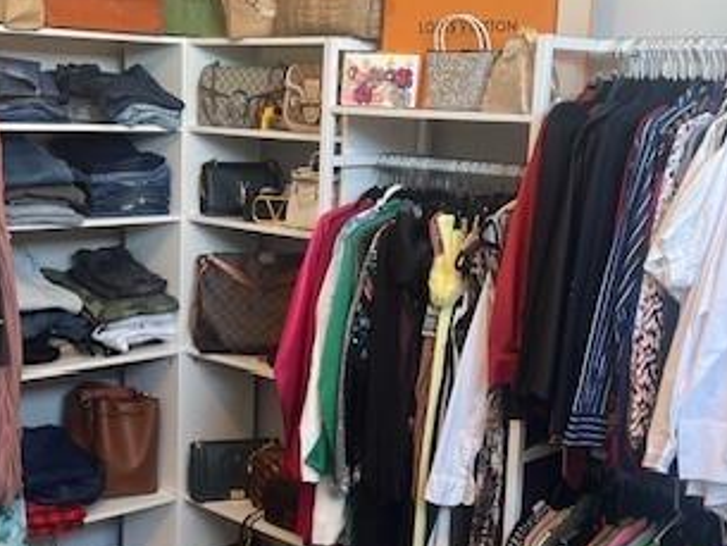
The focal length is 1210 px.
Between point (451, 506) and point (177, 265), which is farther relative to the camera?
point (177, 265)

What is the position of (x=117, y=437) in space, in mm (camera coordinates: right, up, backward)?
(-692, -464, -3377)

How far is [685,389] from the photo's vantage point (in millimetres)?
2130

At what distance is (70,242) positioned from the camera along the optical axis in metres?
3.50

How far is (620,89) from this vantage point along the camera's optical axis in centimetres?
242

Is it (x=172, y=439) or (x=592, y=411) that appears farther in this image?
(x=172, y=439)

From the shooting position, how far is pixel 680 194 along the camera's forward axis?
216 centimetres

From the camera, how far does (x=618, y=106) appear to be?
236 centimetres

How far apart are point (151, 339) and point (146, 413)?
0.21 metres

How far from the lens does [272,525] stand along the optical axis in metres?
3.28

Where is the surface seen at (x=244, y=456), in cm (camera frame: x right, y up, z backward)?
(-35, -53, -349)

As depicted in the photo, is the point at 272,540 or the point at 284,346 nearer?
the point at 284,346

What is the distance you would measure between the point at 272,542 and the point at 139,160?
3.82 ft

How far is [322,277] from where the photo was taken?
9.34ft

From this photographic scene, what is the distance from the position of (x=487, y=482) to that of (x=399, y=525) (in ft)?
0.92

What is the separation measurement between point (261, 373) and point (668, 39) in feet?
4.51

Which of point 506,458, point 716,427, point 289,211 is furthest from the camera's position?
point 289,211

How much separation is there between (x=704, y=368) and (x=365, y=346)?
2.83 feet

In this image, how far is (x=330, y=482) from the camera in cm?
285

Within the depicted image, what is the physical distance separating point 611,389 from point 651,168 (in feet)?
1.36

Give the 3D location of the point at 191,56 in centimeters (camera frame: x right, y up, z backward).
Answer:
(-47, 60, -330)

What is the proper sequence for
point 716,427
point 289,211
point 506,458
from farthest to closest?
1. point 289,211
2. point 506,458
3. point 716,427

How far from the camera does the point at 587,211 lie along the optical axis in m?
2.29
